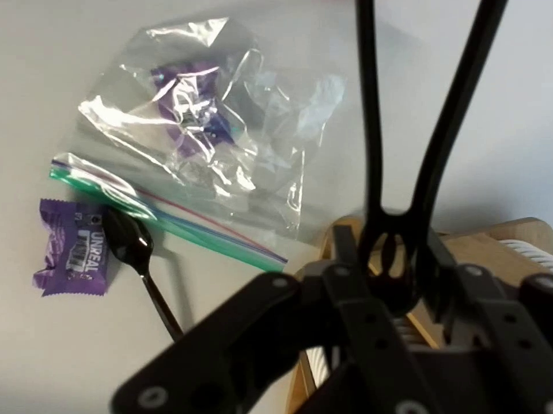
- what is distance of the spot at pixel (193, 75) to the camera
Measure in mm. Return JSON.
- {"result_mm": 292}
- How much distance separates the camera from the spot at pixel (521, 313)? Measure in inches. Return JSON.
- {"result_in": 3.8}
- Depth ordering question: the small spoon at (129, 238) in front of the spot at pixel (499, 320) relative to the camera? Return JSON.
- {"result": false}
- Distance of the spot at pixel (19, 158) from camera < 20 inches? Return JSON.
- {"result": true}
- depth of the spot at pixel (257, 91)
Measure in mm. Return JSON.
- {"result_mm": 303}
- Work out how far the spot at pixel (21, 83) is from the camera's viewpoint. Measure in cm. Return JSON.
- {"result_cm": 29.2}
